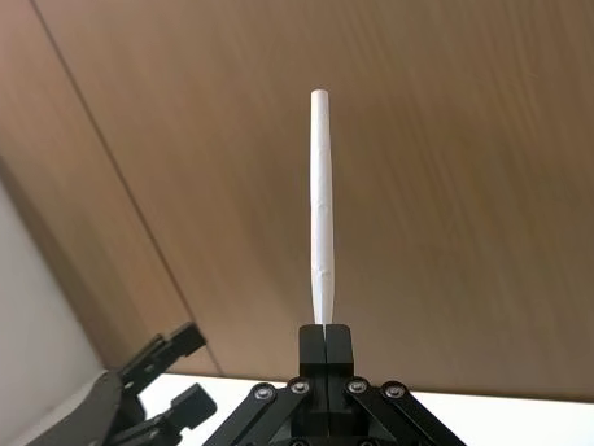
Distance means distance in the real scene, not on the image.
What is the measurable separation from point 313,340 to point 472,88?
0.286 metres

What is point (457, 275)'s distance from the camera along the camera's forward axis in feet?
1.516

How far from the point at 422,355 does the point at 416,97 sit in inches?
10.67

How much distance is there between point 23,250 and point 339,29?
716 millimetres

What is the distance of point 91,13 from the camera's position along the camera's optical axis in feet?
1.879

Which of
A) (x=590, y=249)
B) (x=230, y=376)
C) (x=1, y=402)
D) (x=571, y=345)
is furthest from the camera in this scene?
(x=1, y=402)

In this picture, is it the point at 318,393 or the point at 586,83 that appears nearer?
the point at 318,393

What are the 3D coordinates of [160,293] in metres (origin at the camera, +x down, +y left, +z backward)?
(0.105, 0.203, -0.756)

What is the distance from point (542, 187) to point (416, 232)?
0.117 m

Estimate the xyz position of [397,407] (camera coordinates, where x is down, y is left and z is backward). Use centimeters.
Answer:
(5.1, -2.8, -14.1)

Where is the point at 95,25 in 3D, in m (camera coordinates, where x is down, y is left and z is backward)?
(-0.228, 0.232, -0.579)

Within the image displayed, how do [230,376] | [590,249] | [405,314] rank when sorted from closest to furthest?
[590,249] < [405,314] < [230,376]

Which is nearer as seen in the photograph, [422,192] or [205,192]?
[422,192]

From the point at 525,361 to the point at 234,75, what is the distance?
0.384 metres

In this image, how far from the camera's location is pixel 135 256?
2.445 ft

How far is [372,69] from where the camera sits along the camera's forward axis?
416 mm

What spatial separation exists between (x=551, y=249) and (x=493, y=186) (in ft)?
0.222

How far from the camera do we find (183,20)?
50.4cm

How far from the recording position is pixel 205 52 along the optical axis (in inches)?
19.96

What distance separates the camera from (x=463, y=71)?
377 millimetres

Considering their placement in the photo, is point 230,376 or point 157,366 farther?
point 230,376

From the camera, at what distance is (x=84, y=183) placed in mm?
731

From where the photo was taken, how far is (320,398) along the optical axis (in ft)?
0.487
